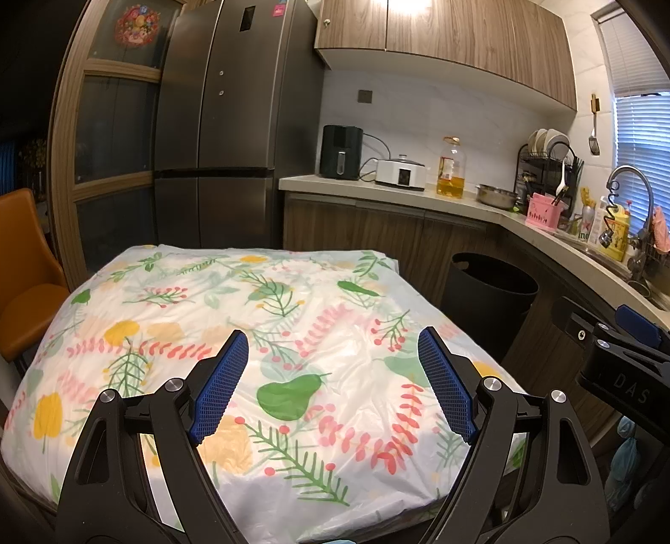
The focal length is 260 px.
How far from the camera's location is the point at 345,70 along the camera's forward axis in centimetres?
126.8

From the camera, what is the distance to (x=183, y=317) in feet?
1.15

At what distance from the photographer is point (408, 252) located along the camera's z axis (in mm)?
1089

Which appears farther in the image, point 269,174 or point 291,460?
point 269,174

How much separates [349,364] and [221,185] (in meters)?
0.97

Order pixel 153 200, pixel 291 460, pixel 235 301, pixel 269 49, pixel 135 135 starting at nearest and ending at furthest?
pixel 291 460, pixel 235 301, pixel 269 49, pixel 135 135, pixel 153 200

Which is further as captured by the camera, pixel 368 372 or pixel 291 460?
pixel 368 372

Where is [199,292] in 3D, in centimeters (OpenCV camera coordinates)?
(-24.7, 3.8, 42.3)

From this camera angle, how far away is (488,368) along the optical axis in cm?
32.6

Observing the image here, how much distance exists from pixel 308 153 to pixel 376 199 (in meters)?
0.60

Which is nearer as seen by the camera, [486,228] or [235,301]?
[235,301]

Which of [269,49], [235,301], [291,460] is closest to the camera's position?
[291,460]

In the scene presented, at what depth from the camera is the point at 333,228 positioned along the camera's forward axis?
3.659ft

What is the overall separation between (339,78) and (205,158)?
1002mm

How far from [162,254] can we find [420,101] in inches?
61.33

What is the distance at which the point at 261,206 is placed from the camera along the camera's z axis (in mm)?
1003

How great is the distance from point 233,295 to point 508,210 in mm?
1446

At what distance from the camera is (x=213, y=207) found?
1.04 metres

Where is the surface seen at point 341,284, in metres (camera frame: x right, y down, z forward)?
(0.014, 0.025, 0.527)

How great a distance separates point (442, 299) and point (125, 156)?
151.2 centimetres

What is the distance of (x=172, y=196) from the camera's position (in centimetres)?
106.5

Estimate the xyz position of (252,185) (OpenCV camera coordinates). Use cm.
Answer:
(-33.3, -34.8, 97.3)

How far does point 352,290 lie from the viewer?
0.51 meters
